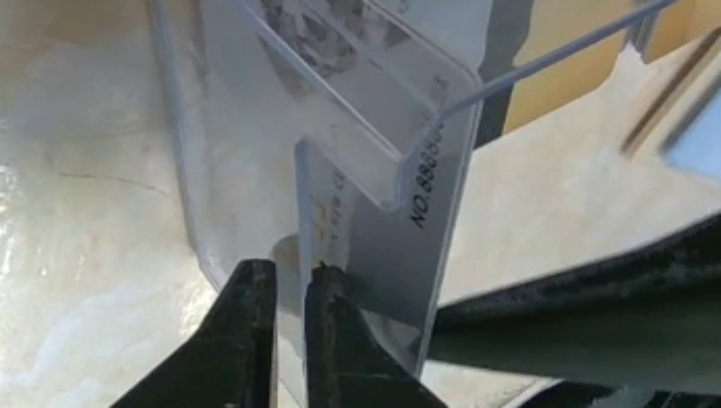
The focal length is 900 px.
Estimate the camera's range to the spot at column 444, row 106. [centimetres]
It's about 10.3 centimetres away.
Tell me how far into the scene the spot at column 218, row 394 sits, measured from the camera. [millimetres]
Roughly 89 millimetres.
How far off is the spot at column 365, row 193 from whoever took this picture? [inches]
The depth is 4.7 inches.
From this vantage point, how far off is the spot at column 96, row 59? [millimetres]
It's about 139 millimetres away.
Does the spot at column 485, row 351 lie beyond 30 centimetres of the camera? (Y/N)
N
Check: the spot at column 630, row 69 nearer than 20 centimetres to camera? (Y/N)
N
